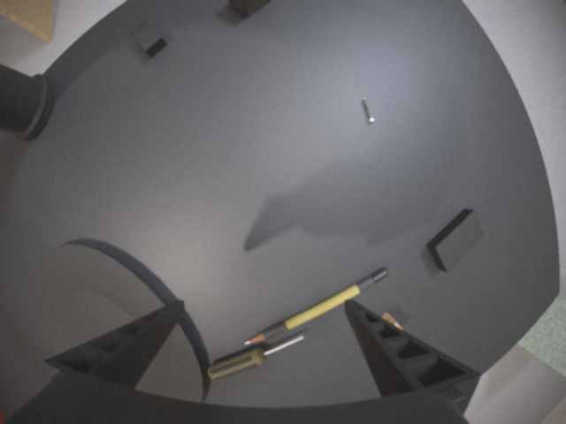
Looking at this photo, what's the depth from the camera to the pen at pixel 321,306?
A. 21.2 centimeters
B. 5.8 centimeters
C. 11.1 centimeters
A.
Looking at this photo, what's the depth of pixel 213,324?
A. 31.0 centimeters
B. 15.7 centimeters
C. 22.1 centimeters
C.
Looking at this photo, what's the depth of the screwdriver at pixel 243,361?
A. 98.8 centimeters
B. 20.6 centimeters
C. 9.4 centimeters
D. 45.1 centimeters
B.
